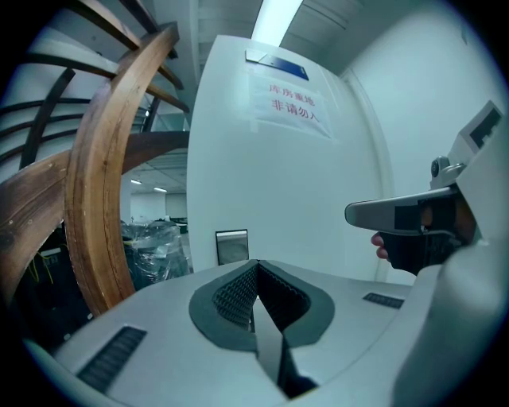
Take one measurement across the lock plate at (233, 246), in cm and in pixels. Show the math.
Physical size ≈ 6.8 cm
Edge pixels: (216, 248), (248, 245)
Size in the image = √((248 - 216)² + (248 - 245)²) = 32 px
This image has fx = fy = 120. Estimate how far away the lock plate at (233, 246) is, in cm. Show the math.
Distance = focal length · physical size / size in the image = 120 · 6.8 / 32 = 25.5 cm
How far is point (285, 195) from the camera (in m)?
0.294
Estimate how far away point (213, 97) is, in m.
0.246
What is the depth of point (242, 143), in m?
0.266
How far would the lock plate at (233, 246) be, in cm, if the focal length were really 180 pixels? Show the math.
Distance = focal length · physical size / size in the image = 180 · 6.8 / 32 = 38.2 cm
